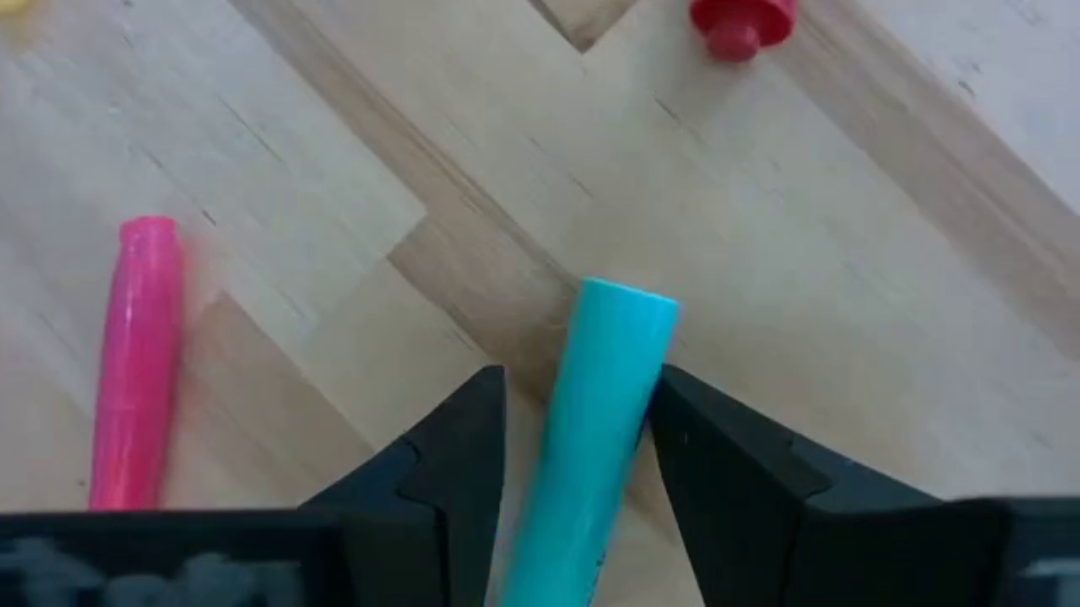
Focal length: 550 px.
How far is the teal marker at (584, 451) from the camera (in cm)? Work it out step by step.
True size ~ 1.7 cm
Edges: (543, 439), (630, 465)
Apparent size = sqrt((630 - 543)**2 + (465 - 439)**2) = 91 px
Depth = focal length * true size / apparent size = 550 * 1.7 / 91 = 10.3 cm
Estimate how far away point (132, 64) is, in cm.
12.0
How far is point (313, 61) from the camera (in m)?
0.12
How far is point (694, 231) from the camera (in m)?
0.11
